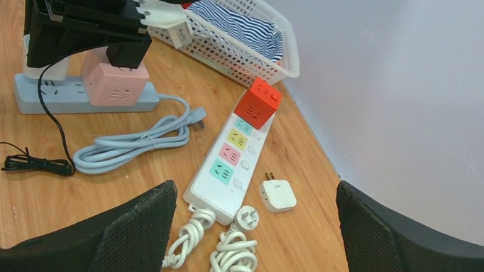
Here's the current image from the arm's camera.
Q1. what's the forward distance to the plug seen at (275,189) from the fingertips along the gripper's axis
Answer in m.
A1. 0.207 m

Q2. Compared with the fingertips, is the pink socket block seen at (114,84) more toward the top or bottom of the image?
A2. top

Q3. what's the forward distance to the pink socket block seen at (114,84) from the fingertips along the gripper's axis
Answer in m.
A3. 0.222 m

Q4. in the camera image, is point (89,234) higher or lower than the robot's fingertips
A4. lower

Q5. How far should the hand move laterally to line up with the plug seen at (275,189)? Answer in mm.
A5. right by 19 mm

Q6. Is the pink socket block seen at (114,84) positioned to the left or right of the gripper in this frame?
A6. left

